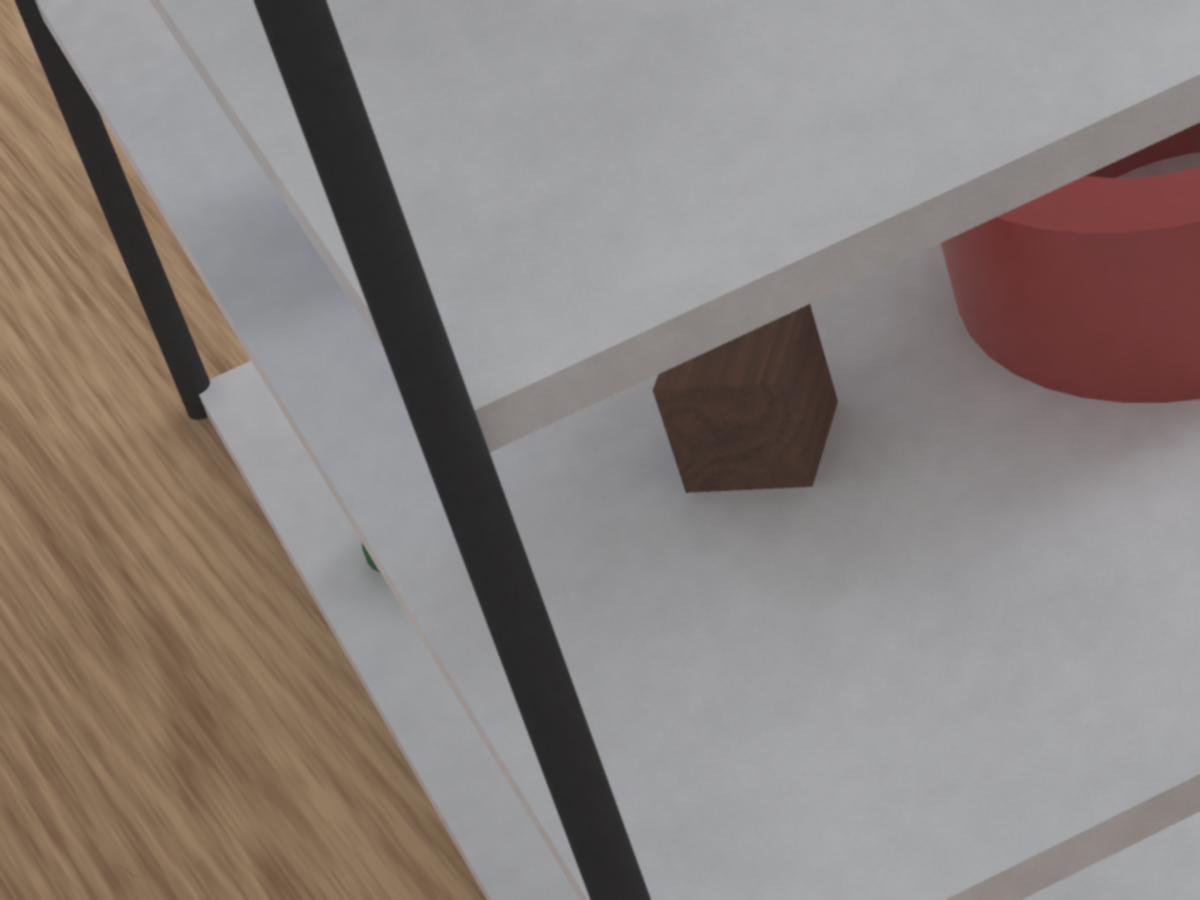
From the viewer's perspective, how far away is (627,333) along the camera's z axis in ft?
2.185

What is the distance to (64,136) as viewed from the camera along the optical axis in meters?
1.416

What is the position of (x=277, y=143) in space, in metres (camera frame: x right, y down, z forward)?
(-0.062, -0.059, 0.745)

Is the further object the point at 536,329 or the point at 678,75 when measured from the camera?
the point at 678,75

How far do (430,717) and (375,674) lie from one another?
1.15 inches

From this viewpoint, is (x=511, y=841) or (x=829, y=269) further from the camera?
(x=511, y=841)

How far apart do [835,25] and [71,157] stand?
0.718 m

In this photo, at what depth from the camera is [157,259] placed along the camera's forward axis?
1.218 metres

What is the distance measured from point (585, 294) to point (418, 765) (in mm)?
417

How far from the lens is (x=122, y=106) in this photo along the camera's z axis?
3.568 ft

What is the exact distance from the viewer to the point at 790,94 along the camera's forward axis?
0.711 m

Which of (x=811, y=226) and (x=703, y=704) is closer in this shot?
(x=811, y=226)

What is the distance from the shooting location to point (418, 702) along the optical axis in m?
1.097

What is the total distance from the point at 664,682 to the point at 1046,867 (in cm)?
10.6

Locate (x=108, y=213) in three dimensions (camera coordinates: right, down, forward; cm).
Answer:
(-15.3, -7.4, 120.3)

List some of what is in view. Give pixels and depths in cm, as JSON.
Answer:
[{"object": "cube", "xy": [751, 409], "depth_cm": 86.2}]

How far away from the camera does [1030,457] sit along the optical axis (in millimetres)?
861

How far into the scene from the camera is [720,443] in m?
0.871
